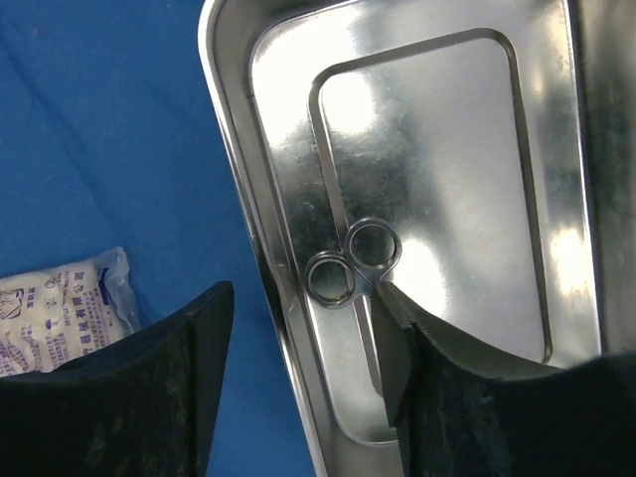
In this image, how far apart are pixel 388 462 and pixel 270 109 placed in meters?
0.194

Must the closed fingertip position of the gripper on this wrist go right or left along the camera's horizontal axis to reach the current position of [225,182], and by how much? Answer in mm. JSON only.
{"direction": "left", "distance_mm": 39}

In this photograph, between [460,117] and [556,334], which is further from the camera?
[556,334]

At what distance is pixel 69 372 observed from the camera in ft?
0.222

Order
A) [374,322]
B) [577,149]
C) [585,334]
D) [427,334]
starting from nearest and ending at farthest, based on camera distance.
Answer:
[427,334], [374,322], [577,149], [585,334]

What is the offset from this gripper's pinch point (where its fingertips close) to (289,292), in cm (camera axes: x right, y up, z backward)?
(-0.8, -0.8, -4.8)

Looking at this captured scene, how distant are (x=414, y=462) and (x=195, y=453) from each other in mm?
54

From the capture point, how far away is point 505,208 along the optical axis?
0.611 feet

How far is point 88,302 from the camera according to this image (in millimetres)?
182

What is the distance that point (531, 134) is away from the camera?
0.178 meters

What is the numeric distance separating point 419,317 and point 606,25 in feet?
0.465

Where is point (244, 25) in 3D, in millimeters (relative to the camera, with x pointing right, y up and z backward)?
(-31, 90, -162)

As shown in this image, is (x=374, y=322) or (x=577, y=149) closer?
(x=374, y=322)

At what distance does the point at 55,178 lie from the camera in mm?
188

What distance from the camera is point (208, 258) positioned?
0.641 feet

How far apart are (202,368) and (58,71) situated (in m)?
0.162

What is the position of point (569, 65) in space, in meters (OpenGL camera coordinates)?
(0.109, 0.076, -0.168)

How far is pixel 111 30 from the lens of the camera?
0.574 feet

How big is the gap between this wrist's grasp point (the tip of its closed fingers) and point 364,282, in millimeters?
55

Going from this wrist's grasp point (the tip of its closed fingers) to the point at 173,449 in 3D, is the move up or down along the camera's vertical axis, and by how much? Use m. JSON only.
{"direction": "down", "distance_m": 0.027}

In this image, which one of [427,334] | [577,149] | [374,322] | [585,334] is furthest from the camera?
[585,334]

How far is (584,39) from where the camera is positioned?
6.31 inches

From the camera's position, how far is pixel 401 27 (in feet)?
0.561

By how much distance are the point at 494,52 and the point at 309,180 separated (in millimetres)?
100

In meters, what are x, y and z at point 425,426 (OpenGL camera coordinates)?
(0.021, -0.037, -0.078)

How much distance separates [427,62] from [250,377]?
17.8 cm

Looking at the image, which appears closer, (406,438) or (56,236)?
(406,438)
